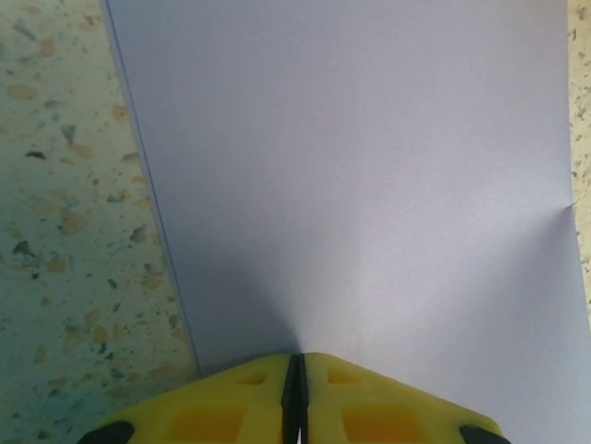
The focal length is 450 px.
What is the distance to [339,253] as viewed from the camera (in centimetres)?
9.1

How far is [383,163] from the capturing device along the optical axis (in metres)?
0.090

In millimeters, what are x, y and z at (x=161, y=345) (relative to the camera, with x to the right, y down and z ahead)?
(-24, 22, 80)

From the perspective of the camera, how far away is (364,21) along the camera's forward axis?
8.1 cm

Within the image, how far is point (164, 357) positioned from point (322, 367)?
28 millimetres

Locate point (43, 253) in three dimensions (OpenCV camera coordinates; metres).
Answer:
(-0.038, 0.005, 0.068)

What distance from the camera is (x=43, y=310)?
0.070 metres

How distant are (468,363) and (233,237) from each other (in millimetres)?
74

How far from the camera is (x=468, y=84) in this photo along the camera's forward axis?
0.095 metres

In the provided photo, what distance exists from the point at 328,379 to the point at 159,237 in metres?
0.037

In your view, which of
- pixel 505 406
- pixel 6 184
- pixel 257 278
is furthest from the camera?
pixel 505 406

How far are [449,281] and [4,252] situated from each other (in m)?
0.090

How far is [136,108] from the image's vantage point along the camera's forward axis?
0.068 meters

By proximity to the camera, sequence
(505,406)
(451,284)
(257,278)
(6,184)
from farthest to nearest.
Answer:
(505,406), (451,284), (257,278), (6,184)

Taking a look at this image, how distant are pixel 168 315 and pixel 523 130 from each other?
8.8 centimetres

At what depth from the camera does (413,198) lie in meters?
0.096

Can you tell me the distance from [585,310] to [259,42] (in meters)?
0.125

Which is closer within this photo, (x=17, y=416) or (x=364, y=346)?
(x=17, y=416)

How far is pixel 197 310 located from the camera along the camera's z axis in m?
0.081

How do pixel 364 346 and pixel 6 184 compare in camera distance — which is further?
pixel 364 346

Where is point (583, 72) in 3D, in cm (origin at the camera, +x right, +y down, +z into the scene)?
(7.1, -3.7, 11.1)

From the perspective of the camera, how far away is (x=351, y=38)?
8.0 cm

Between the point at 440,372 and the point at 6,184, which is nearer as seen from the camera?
the point at 6,184
